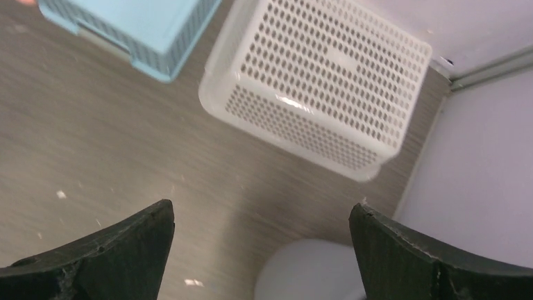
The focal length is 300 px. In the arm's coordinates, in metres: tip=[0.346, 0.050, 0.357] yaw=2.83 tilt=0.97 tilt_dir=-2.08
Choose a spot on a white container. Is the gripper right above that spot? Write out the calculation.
White container: at (308, 289)
Spot straight below the gripper: (204, 195)
Gap right in the picture ≈ 0.100 m
Gap up in the picture ≈ -0.101 m
Picture right, in the arm's axes = (cos(yaw), sin(yaw)) = (cos(2.83), sin(2.83)) = (-0.952, 0.307)
Picture up, in the arm's axes = (-sin(yaw), cos(yaw)) = (-0.307, -0.952)
Move = gap right × picture right + gap up × picture up = 0.100 × (-0.952, 0.307) + (-0.101) × (-0.307, -0.952) = (-0.064, 0.127) m
New position = tip + move = (0.346, 0.050) + (-0.064, 0.127) = (0.282, 0.177) m
Length of the move = √((-0.064)² + 0.127²) = 0.142 m
Lined up (within 0.02 m)? 0.142 ≥ 0.02, so no
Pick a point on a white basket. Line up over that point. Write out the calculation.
White basket: at (316, 69)
Spot straight below the gripper: (204, 195)
Gap right in the picture ≈ 0.145 m
Gap up in the picture ≈ 0.179 m
Picture right, in the arm's axes = (cos(yaw), sin(yaw)) = (cos(2.83), sin(2.83)) = (-0.952, 0.307)
Picture up, in the arm's axes = (-sin(yaw), cos(yaw)) = (-0.307, -0.952)
Move = gap right × picture right + gap up × picture up = 0.145 × (-0.952, 0.307) + 0.179 × (-0.307, -0.952) = (-0.193, -0.126) m
New position = tip + move = (0.346, 0.050) + (-0.193, -0.126) = (0.153, -0.076) m
Length of the move = √((-0.193)² + (-0.126)²) = 0.230 m
Already lined up (within 0.02 m)? 0.230 ≥ 0.02, so no
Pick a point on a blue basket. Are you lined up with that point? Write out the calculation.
Blue basket: at (155, 28)
Spot straight below the gripper: (204, 195)
Gap right in the picture ≈ -0.073 m
Gap up in the picture ≈ 0.217 m
Picture right, in the arm's axes = (cos(yaw), sin(yaw)) = (cos(2.83), sin(2.83)) = (-0.952, 0.307)
Picture up, in the arm's axes = (-sin(yaw), cos(yaw)) = (-0.307, -0.952)
Move = gap right × picture right + gap up × picture up = -0.073 × (-0.952, 0.307) + 0.217 × (-0.307, -0.952) = (0.003, -0.229) m
New position = tip + move = (0.346, 0.050) + (0.003, -0.229) = (0.349, -0.179) m
Length of the move = √(0.003² + (-0.229)²) = 0.229 m
Lined up (within 0.02 m)? 0.229 ≥ 0.02, so no
